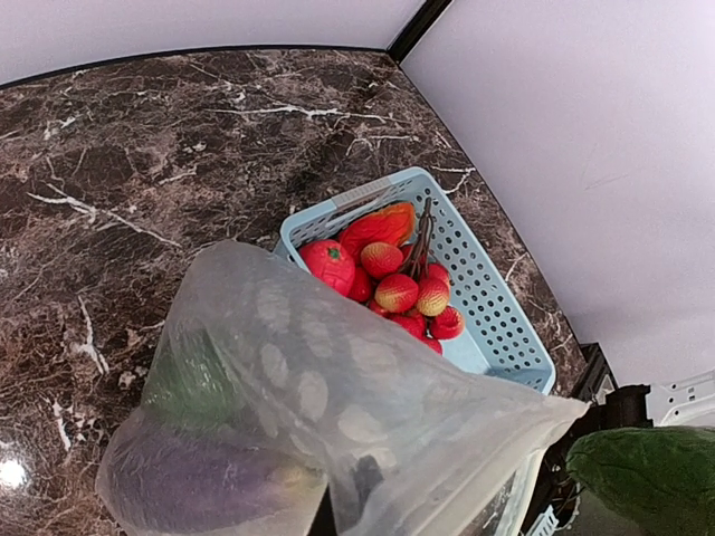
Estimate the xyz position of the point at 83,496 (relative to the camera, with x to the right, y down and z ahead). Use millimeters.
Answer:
(-205, 175, 211)

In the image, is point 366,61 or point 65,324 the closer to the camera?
point 65,324

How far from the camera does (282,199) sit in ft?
1.358

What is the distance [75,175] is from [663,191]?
2.605 ft

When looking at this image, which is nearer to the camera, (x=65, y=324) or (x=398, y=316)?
(x=65, y=324)

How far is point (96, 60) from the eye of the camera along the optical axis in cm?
38.1

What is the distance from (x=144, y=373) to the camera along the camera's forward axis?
0.277m

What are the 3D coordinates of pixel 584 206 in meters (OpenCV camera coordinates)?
(0.415, -0.111, 0.577)

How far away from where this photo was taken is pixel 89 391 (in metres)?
0.248

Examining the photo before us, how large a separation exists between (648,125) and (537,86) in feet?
0.681

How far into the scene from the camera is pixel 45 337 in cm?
24.4

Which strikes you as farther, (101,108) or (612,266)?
(612,266)

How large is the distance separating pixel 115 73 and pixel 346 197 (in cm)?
33.8

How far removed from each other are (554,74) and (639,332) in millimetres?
487

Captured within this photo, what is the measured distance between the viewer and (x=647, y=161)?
46.8 cm

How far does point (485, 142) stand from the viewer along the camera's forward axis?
0.686 metres

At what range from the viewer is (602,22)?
43.4 cm
